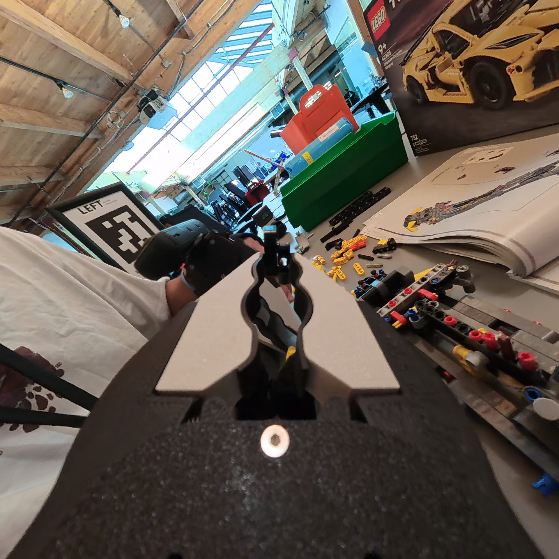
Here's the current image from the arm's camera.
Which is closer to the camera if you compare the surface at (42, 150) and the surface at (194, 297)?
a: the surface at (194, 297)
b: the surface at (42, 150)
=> a
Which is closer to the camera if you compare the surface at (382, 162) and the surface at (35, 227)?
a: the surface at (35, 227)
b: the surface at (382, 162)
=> b
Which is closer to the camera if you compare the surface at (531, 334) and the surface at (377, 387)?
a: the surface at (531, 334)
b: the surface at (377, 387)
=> b
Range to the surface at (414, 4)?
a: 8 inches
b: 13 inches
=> b
